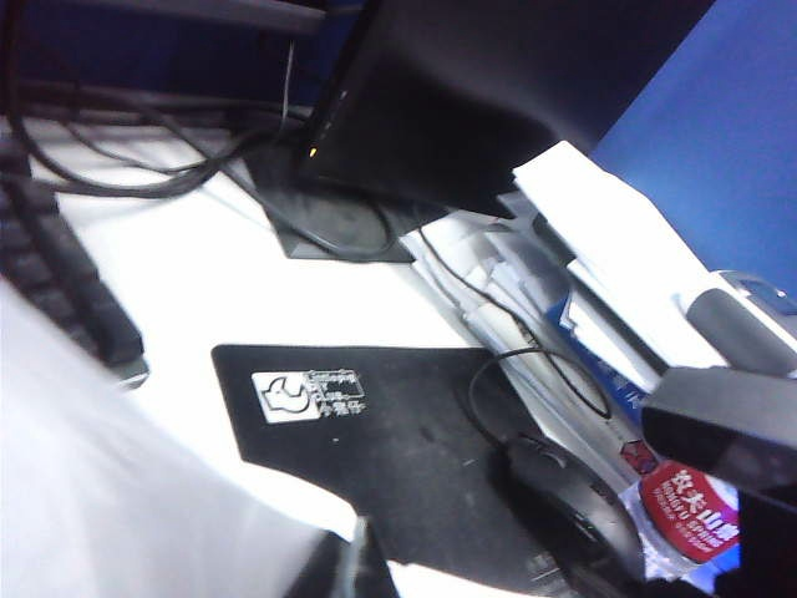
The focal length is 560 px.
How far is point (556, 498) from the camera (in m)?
0.349
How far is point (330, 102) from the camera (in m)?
0.415
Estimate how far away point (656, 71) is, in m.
0.554
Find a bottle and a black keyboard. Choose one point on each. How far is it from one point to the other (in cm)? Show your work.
Bottle: pixel (685, 510), depth ≈ 36.0 cm
Black keyboard: pixel (47, 264), depth ≈ 23.9 cm
Offset across the image ≈ 35.9 cm
Depth offset = 36.0 - 23.9 = 12.1 cm
Distance = √(offset across the image² + depth offset²) = √(35.9² + 12.1²) = 37.9 cm
